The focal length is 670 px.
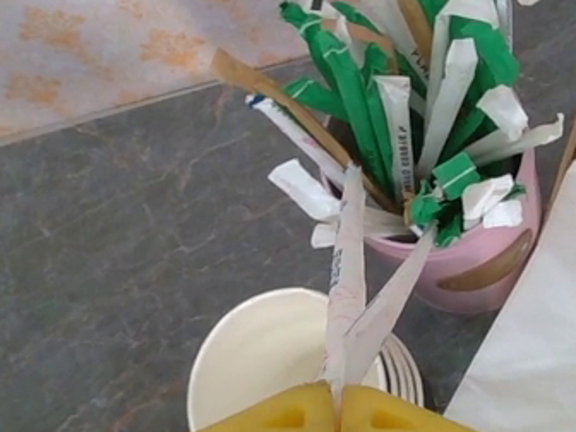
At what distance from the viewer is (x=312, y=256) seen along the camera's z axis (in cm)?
49.4

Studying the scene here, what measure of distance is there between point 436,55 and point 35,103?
0.457 metres

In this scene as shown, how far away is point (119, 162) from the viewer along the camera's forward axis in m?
0.598

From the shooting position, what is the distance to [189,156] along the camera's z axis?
1.868 ft

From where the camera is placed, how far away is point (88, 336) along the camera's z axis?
1.798 feet

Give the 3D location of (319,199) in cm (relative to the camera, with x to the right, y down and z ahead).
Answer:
(1.3, -0.7, 26.2)

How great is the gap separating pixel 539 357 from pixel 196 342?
0.828 ft

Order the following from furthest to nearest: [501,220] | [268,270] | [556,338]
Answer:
[268,270], [556,338], [501,220]

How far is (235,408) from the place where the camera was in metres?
0.290

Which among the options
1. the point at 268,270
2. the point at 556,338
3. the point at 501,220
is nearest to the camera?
the point at 501,220

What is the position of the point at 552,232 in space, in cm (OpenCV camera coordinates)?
(15.8, 1.0, 38.9)

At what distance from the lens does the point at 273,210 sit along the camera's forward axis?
520 mm

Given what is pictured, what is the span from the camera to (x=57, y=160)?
0.627 m

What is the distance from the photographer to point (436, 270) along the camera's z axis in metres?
0.335

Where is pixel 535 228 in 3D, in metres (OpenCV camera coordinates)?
(0.140, 0.007, 0.370)

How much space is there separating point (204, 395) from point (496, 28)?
0.197 metres

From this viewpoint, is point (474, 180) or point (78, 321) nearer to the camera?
point (474, 180)

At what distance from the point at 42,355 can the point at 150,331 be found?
100mm

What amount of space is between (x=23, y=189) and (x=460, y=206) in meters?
0.484

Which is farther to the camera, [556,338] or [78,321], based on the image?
[78,321]

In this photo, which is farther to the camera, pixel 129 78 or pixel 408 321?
pixel 129 78

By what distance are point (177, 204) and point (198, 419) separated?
0.936ft

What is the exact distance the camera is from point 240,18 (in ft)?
1.749
